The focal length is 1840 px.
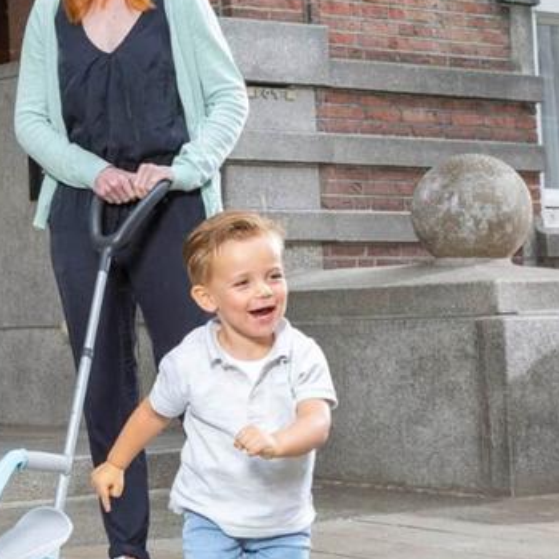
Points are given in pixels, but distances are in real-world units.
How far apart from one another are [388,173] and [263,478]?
6.22m

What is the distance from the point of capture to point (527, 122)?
10753 mm

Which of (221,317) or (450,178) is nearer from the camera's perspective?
(221,317)

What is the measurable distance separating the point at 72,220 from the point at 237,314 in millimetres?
1433

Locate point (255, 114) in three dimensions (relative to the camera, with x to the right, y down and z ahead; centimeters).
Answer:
(-12, -84, 936)

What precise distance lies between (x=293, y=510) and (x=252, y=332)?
395 mm

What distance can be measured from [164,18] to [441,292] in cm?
317

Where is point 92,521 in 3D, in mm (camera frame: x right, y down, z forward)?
(-717, 925, 7000)

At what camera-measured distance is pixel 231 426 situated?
12.7 ft

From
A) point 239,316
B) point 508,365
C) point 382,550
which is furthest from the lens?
point 508,365

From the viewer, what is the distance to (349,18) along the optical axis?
32.3 ft

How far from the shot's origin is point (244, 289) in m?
3.78

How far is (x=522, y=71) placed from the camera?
421 inches

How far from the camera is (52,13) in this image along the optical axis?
5.19 m

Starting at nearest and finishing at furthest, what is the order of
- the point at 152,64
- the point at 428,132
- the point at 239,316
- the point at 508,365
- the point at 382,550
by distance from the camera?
the point at 239,316, the point at 152,64, the point at 382,550, the point at 508,365, the point at 428,132

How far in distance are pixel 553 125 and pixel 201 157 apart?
6493 millimetres

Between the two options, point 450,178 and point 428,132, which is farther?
point 428,132

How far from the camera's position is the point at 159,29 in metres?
5.14

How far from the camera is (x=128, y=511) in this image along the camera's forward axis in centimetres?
508

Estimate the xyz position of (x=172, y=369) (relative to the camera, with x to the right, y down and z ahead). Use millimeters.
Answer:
(-232, 194, 3964)

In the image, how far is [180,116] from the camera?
5165 millimetres

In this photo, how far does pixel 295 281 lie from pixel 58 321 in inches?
49.8

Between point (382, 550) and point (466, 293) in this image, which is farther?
point (466, 293)
